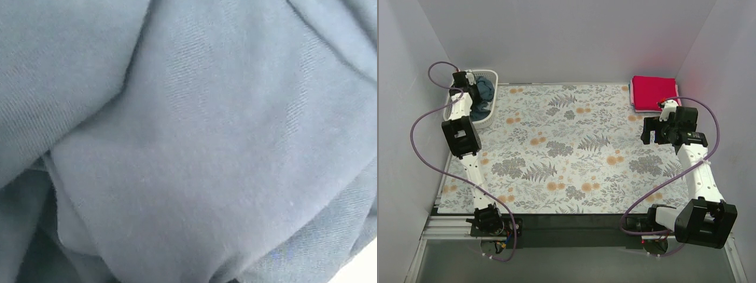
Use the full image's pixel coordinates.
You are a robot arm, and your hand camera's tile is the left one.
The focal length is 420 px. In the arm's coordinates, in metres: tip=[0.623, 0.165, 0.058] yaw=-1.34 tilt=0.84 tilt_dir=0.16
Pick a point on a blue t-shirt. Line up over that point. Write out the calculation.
Blue t-shirt: pixel (224, 133)
Going straight down, the gripper lands at: (179, 253)
Error right in the image ≈ 0.008 m
Error up in the image ≈ 0.036 m
Image right, in the arm's axes = (cos(yaw), sin(yaw)) = (cos(-1.34), sin(-1.34)) = (0.229, -0.973)
Image up, in the arm's axes = (-sin(yaw), cos(yaw)) = (0.973, 0.229)
Move = error right × image right + error up × image up = 0.008 × (0.229, -0.973) + 0.036 × (0.973, 0.229) = (0.037, 0.000) m
Target = tip + move = (0.623, 0.165) + (0.037, 0.000) = (0.660, 0.165) m
Length of the move = √(0.037² + 0.000²) = 0.037 m
Lined up before moving (within 0.02 m)? 0.037 ≥ 0.02, so no
